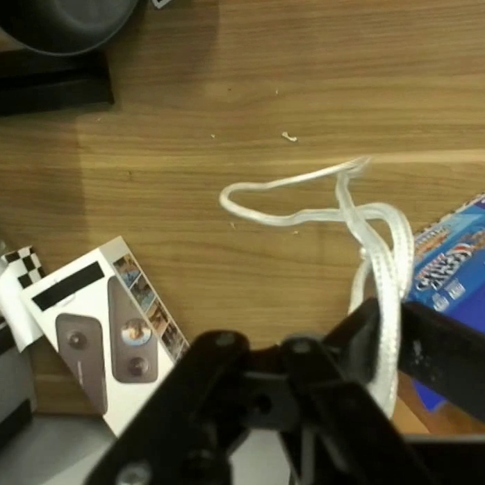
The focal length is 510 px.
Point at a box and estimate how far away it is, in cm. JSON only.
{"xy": [94, 304], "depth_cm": 54.1}
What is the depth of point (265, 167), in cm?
55.2
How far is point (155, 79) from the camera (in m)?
0.538
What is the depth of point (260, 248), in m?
0.577
